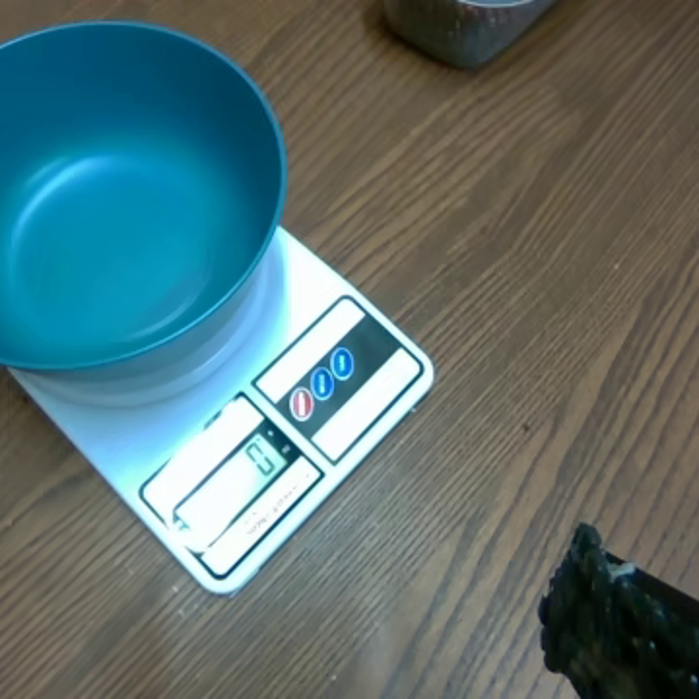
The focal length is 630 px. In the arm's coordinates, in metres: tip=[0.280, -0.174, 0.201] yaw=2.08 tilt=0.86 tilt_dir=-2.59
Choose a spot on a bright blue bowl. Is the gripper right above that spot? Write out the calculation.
Bright blue bowl: at (80, 193)
Spot straight below the gripper: (279, 606)
Gap right in the picture ≈ -0.103 m
Gap up in the picture ≈ 0.196 m
Picture right, in the arm's axes = (cos(yaw), sin(yaw)) = (cos(2.08), sin(2.08)) = (-0.487, 0.873)
Picture up, in the arm's axes = (-sin(yaw), cos(yaw)) = (-0.873, -0.487)
Move = gap right * picture right + gap up * picture up = -0.103 * (-0.487, 0.873) + 0.196 * (-0.873, -0.487) = (-0.121, -0.185) m
Target = tip + move = (0.280, -0.174) + (-0.121, -0.185) = (0.159, -0.359) m
Distance to move = sqrt((-0.121)^2 + (-0.185)^2) = 0.221 m
Lined up (within 0.02 m)? 0.221 >= 0.02, so no
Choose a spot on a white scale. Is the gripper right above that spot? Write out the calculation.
White scale: at (224, 437)
Spot straight below the gripper: (279, 606)
Gap right in the picture ≈ -0.026 m
Gap up in the picture ≈ 0.073 m
Picture right, in the arm's axes = (cos(yaw), sin(yaw)) = (cos(2.08), sin(2.08)) = (-0.487, 0.873)
Picture up, in the arm's axes = (-sin(yaw), cos(yaw)) = (-0.873, -0.487)
Move = gap right * picture right + gap up * picture up = -0.026 * (-0.487, 0.873) + 0.073 * (-0.873, -0.487) = (-0.051, -0.058) m
Target = tip + move = (0.280, -0.174) + (-0.051, -0.058) = (0.229, -0.232) m
Distance to move = sqrt((-0.051)^2 + (-0.058)^2) = 0.077 m
Lined up (within 0.02 m)? 0.077 >= 0.02, so no
